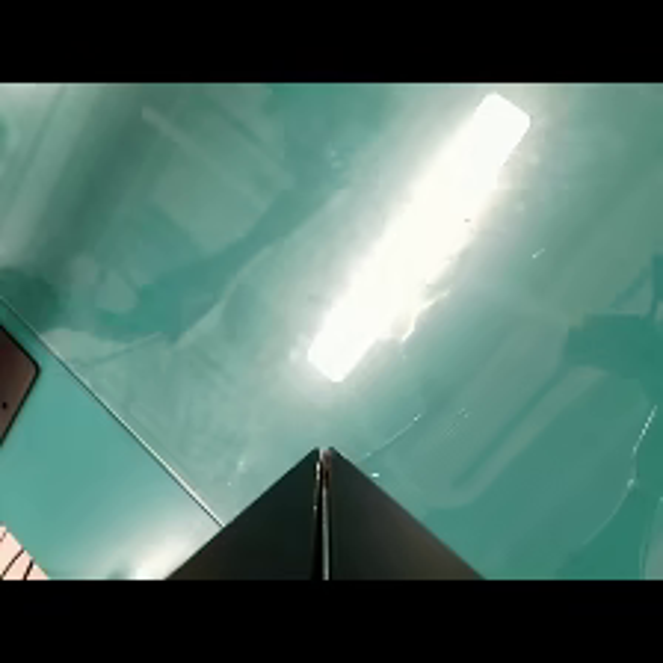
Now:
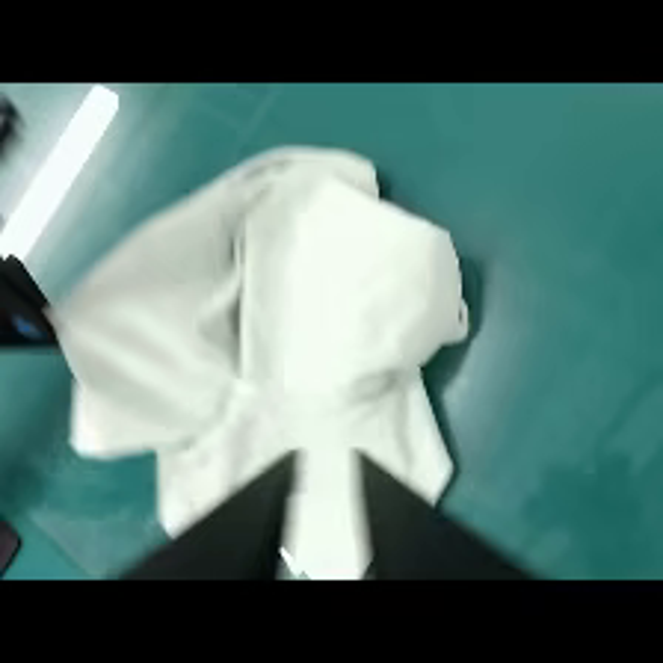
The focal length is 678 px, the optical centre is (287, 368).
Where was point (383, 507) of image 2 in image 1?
on the gripper
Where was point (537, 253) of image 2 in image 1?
out of view
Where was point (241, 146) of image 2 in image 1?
out of view
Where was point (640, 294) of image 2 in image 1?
out of view
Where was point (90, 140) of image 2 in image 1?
out of view
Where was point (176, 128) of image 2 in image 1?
out of view
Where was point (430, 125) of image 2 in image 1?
out of view
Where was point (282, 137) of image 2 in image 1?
out of view
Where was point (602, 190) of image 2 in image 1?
out of view
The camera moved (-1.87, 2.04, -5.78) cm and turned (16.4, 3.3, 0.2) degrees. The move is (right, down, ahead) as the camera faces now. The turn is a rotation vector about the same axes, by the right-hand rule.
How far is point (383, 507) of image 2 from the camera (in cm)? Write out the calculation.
Match in image 1: it moves with the camera, so can't triangulate
Depth ≈ 13.9 cm
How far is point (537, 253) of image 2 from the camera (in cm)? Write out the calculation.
Match in image 1: out of view, so can't triangulate
Depth ≈ 49.2 cm
